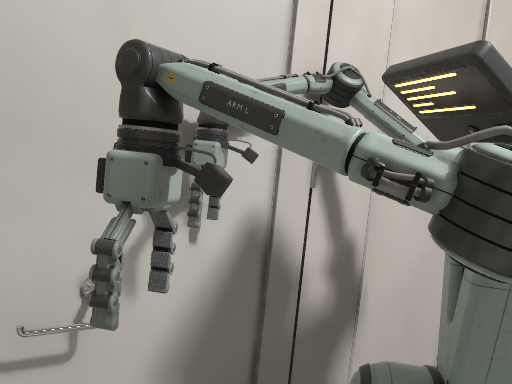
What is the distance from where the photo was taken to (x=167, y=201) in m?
0.486

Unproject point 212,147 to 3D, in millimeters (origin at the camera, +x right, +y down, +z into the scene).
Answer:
(-81, -83, 895)

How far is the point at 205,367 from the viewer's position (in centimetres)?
111.4

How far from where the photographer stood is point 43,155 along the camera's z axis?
33.89 inches

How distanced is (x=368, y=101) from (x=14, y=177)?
73.9 centimetres

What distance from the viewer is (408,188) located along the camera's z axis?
1.103ft

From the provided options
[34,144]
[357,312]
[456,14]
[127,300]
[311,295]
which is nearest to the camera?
[34,144]

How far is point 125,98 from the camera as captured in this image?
0.459 meters

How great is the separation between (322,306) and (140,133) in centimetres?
94.7

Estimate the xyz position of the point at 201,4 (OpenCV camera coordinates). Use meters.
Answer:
(-0.113, -0.389, 0.996)

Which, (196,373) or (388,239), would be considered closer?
(196,373)

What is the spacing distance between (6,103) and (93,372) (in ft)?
1.779

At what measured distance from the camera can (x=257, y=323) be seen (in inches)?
46.64

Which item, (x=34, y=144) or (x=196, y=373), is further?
(x=196, y=373)

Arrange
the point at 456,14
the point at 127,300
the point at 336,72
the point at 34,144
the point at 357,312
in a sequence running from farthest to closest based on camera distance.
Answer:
the point at 456,14 > the point at 357,312 > the point at 336,72 > the point at 127,300 > the point at 34,144

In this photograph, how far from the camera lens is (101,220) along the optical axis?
0.934 m

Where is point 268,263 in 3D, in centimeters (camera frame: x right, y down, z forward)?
(3.0, 17.4, 116.8)

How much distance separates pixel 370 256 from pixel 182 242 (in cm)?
60.5

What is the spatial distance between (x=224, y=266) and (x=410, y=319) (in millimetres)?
744

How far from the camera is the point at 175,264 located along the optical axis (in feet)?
3.402

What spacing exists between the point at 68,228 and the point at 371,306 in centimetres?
90.4

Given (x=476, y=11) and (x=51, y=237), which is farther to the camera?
(x=476, y=11)

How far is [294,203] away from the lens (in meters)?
1.182
